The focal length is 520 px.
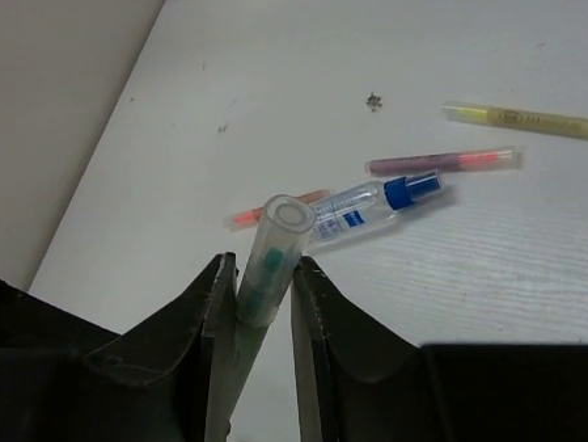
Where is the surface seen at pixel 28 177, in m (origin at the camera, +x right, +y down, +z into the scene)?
(-0.377, -0.061, 0.707)

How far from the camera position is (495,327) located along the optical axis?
1.086 feet

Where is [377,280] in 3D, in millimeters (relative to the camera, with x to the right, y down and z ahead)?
(62, 44, 394)

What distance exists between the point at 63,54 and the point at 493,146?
2.031ft

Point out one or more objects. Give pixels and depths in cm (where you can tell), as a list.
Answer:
- orange pen (246, 218): 50.1 cm
- yellow pen (529, 120): 36.3 cm
- clear cap (276, 243)
- red pen (444, 161): 39.1 cm

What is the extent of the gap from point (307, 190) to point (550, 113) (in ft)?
0.672

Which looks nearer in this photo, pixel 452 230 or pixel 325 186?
pixel 452 230

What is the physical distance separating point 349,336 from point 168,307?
0.037 m

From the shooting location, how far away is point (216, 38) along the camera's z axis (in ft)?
2.240

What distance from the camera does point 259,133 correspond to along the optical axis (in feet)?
1.795

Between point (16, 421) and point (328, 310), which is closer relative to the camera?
point (16, 421)

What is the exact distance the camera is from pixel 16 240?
0.705m

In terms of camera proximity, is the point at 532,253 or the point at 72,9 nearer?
the point at 532,253

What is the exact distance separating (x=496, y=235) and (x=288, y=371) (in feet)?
0.605

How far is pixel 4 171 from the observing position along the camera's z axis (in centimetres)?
68.1

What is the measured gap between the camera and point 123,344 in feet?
0.271

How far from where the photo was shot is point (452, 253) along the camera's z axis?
0.367m

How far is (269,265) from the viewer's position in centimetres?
12.9
